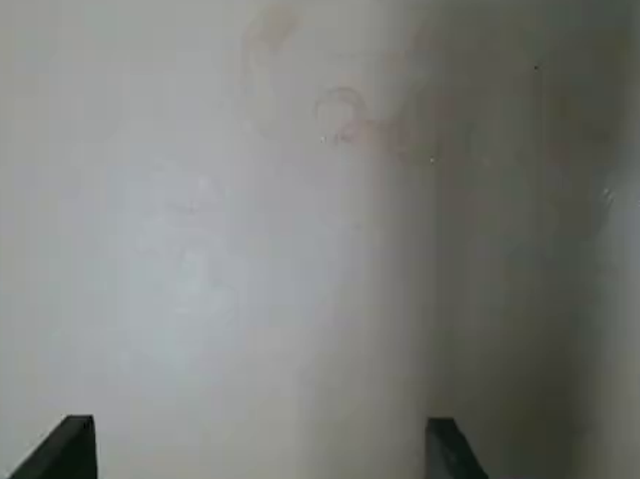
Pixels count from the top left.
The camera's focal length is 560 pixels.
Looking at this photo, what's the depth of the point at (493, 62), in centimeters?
Its depth is about 55.6 cm.
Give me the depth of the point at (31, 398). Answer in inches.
24.2 in, roughly.
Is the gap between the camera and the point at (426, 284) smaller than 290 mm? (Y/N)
N
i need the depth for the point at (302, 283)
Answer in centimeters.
Its depth is about 59.6 cm.
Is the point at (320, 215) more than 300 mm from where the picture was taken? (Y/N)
Y
